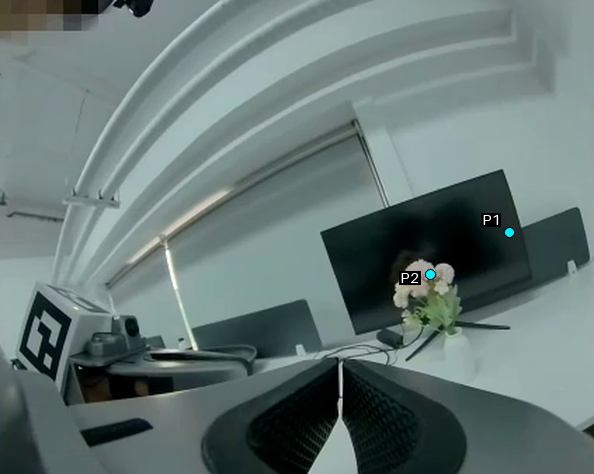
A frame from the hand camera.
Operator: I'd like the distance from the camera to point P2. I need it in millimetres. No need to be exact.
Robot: Point P2 is at a depth of 368 millimetres.
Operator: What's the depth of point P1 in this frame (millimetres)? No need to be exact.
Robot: The picture puts point P1 at a depth of 421 millimetres.
